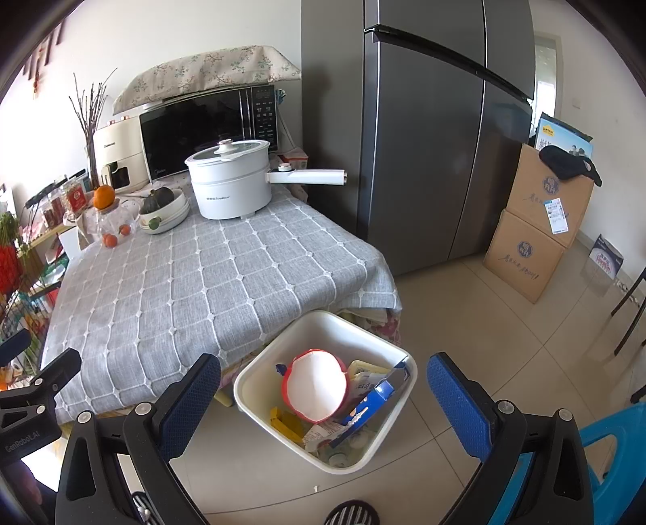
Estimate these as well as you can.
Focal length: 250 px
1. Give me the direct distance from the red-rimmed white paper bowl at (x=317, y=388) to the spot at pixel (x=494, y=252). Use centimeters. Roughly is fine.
99 centimetres
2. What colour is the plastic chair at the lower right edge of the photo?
The plastic chair is blue.
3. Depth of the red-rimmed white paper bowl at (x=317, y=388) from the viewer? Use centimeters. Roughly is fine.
37 centimetres
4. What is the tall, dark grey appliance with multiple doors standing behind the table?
It is a refrigerator.
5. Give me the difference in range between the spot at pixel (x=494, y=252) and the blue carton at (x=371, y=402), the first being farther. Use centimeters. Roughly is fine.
61 centimetres
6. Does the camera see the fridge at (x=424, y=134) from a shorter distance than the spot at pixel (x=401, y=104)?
No
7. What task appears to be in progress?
Possibly sorting or collecting items in a bin.
